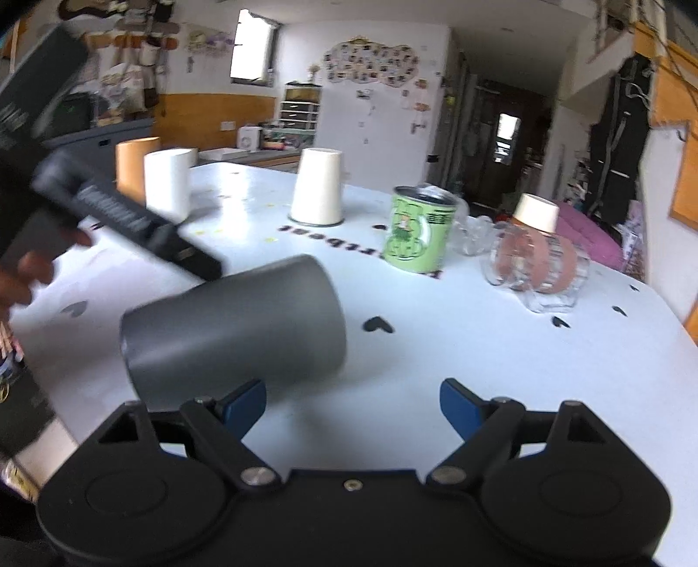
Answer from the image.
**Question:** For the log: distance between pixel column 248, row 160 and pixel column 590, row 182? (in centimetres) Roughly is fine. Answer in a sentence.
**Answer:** distance from pixel column 248, row 160 to pixel column 590, row 182 is roughly 209 cm

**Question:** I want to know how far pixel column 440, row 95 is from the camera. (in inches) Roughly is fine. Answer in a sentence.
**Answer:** From the viewpoint of this photo, pixel column 440, row 95 is 91 in away.

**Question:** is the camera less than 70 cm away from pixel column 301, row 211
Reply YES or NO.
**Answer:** YES

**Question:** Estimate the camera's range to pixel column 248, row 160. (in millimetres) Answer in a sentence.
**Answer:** Pixel column 248, row 160 lies at roughly 2072 mm from the camera.

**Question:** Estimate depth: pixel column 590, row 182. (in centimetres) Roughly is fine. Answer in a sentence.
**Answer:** The camera is separated from pixel column 590, row 182 by 93 cm.

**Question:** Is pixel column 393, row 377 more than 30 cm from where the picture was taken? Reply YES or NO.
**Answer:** NO

